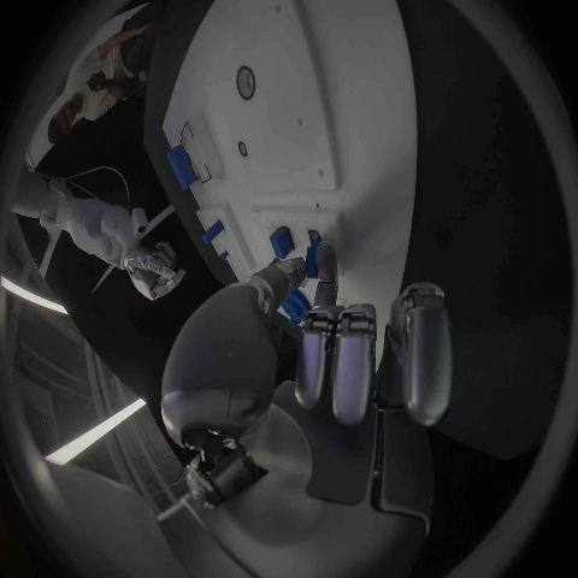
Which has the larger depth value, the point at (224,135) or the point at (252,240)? the point at (252,240)
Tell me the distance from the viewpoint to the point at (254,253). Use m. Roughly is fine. 0.28 meters
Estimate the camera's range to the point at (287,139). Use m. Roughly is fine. 0.10 meters
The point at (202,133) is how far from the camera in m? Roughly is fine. 0.15 meters
